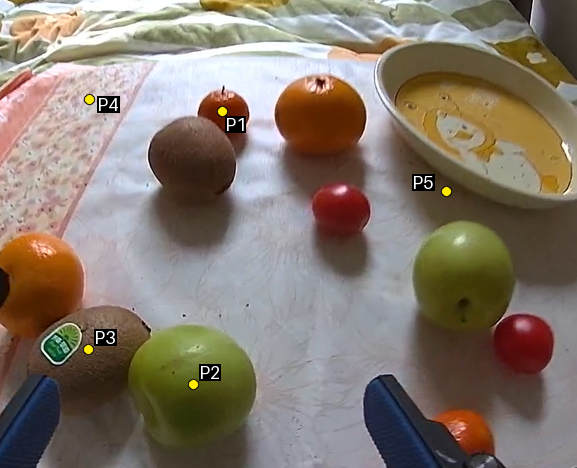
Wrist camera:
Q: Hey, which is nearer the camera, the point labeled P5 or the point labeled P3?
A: the point labeled P3
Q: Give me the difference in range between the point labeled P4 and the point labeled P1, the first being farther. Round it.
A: 6 centimeters
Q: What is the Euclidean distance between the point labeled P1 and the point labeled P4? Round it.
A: 16 centimeters
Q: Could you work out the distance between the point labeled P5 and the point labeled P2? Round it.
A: 21 centimeters
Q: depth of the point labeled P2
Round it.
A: 13 centimeters
